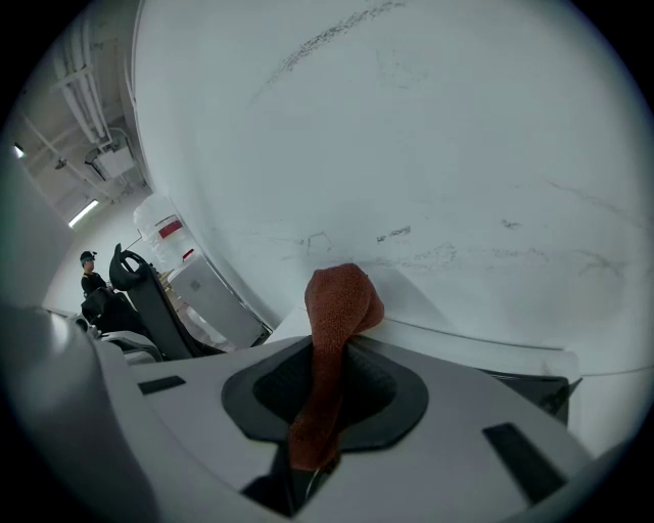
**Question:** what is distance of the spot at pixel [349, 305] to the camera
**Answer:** approx. 97 mm

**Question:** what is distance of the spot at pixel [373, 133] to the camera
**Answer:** approx. 68 mm

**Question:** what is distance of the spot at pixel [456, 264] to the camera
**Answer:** approx. 84 mm

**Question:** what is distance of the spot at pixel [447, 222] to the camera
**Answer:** approx. 74 mm

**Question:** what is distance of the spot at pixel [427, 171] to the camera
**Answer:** approx. 65 mm

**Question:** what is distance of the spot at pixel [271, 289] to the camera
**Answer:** approx. 361 mm

